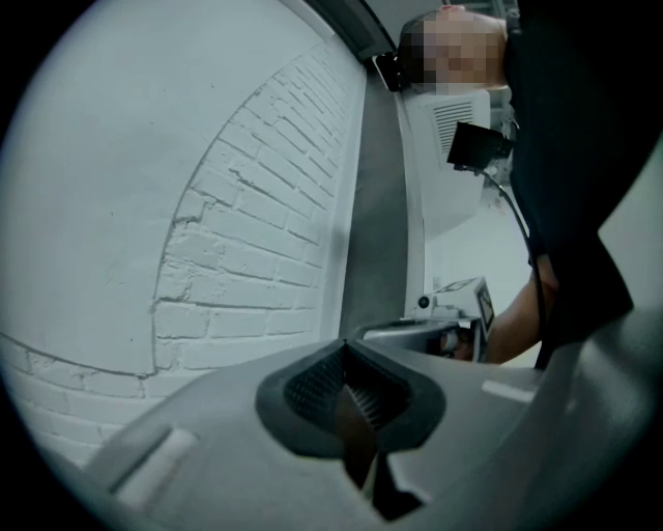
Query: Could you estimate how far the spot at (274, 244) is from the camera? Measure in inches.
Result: 13.6 in
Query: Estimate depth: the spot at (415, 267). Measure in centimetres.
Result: 49.4 cm
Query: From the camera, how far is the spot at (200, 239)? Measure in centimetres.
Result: 22.2 cm
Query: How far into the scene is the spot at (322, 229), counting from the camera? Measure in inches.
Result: 18.7 in
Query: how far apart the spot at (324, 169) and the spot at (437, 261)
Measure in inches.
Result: 129.7 in
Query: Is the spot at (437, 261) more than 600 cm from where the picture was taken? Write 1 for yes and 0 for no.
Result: 0
